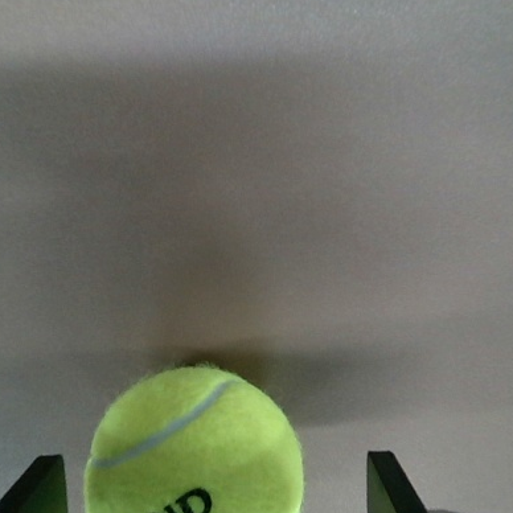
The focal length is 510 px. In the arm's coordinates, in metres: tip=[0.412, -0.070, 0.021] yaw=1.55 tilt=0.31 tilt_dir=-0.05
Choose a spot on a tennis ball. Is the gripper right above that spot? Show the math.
Tennis ball: pixel (196, 466)
Where the gripper would land: (216, 462)
Gap right in the image: about -0.002 m
Gap up in the image: about 0.023 m
Image right, in the arm's axes = (cos(yaw), sin(yaw)) = (cos(1.55), sin(1.55)) = (0.021, 1.000)
Image up, in the arm's axes = (-sin(yaw), cos(yaw)) = (-1.000, 0.021)
Move = gap right * image right + gap up * image up = -0.002 * (0.021, 1.000) + 0.023 * (-1.000, 0.021) = (-0.023, -0.002) m
Goal = tip + move = (0.412, -0.070) + (-0.023, -0.002) = (0.389, -0.072) m
Distance to move = sqrt((-0.023)^2 + (-0.002)^2) = 0.023 m
Lined up (within 0.02 m)? 0.023 >= 0.02, so no
